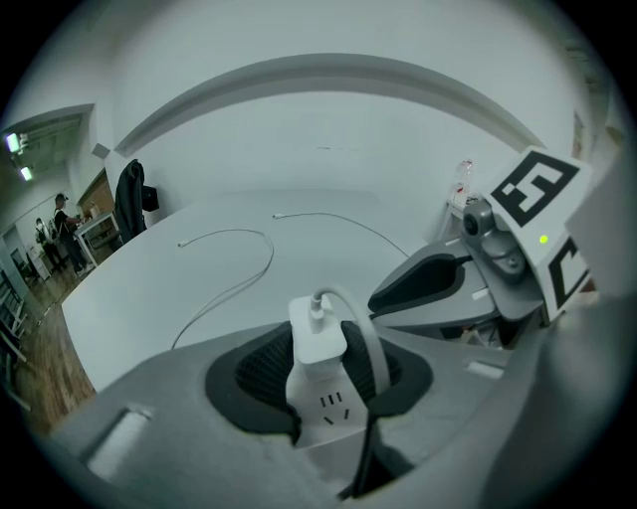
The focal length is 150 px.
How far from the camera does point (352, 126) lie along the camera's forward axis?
2.341 feet

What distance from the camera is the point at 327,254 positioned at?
297 millimetres

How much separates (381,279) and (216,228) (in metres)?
0.47

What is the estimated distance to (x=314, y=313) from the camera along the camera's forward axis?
0.341ft

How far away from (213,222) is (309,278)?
0.43 metres

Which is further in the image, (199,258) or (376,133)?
(376,133)

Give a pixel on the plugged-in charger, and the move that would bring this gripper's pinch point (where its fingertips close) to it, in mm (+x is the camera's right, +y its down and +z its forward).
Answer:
(318, 327), offset (-7, 3, -7)

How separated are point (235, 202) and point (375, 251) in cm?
65.8

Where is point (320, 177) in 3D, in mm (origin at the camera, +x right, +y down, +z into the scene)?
(24, -479, 909)

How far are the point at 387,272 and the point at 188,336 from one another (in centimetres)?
31.8

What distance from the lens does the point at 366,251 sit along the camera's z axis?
304 mm

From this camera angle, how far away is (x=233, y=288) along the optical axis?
0.22m

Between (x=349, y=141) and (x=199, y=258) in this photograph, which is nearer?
(x=199, y=258)

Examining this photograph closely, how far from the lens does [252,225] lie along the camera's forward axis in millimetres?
414

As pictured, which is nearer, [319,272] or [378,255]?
[319,272]

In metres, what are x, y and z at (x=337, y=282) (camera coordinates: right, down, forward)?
(0.032, 0.049, 0.231)

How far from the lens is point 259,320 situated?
0.17m

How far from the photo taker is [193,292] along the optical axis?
0.669 ft
